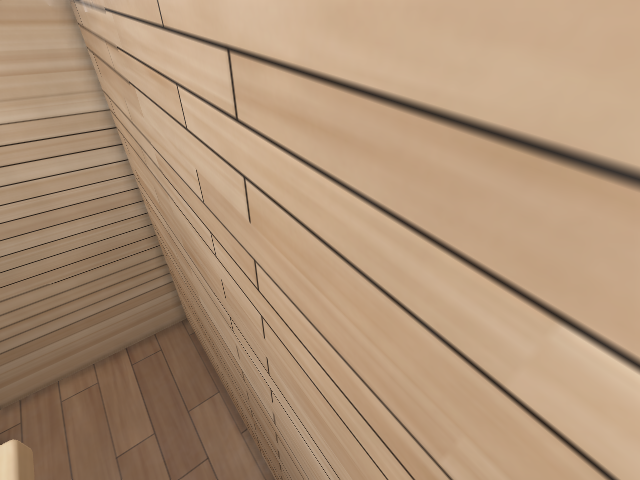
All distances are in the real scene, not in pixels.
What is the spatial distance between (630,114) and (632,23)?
1.9cm

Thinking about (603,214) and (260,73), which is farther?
(260,73)

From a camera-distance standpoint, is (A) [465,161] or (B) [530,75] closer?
(B) [530,75]

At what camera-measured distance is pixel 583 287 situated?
95 mm

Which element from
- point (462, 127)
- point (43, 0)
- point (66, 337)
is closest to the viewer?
point (462, 127)

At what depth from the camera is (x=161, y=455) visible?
103.6cm

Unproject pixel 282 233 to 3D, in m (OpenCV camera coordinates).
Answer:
(-0.031, -0.005, 0.257)

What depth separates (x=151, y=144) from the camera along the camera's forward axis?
1.872 feet

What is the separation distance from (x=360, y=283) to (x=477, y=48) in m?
0.13

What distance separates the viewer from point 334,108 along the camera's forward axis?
0.15m

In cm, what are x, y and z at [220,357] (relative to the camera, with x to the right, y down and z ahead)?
(-30.9, 36.4, 95.8)

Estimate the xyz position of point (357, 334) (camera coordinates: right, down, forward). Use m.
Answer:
(0.027, 0.067, 0.219)

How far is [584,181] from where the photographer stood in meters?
0.09

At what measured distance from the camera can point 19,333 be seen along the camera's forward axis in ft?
3.38

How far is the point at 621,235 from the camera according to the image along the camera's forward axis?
3.29 inches

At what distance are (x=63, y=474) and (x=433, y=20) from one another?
1.48 m

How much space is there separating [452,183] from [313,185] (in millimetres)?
94

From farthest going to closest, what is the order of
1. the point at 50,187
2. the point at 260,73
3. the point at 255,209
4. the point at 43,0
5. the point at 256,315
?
the point at 50,187 > the point at 43,0 > the point at 256,315 > the point at 255,209 > the point at 260,73

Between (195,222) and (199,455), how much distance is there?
0.94 metres

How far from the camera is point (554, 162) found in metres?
0.09

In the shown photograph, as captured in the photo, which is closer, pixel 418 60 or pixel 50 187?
pixel 418 60

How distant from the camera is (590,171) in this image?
0.08 m

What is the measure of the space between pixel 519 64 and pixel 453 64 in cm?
2.1
